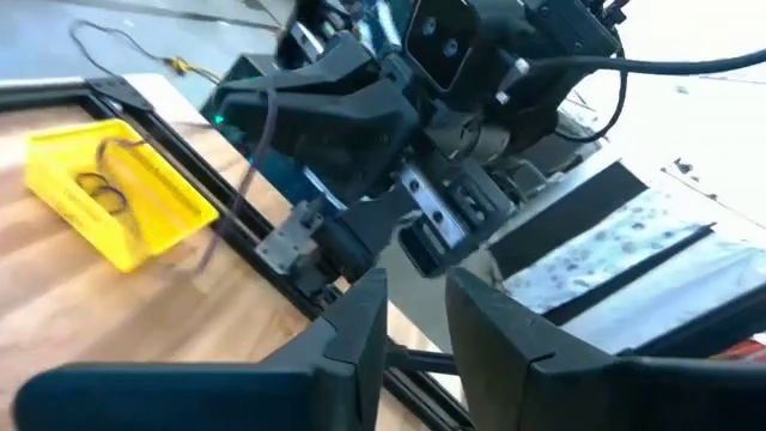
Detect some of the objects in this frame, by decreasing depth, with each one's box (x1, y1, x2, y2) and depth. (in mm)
- dark cable: [68, 19, 219, 85]; 2395 mm
- yellow plastic bin: [25, 120, 219, 272]; 460 mm

